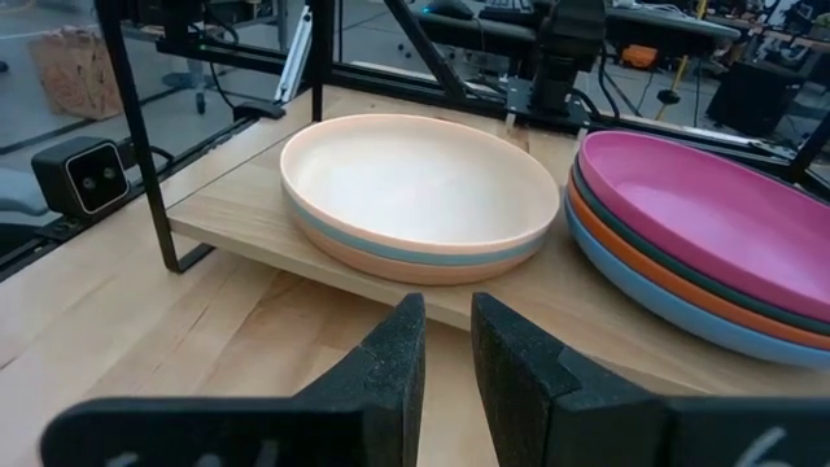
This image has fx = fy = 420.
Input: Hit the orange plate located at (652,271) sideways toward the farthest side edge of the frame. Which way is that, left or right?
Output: left
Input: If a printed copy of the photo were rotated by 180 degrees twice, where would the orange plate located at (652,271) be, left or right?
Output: right
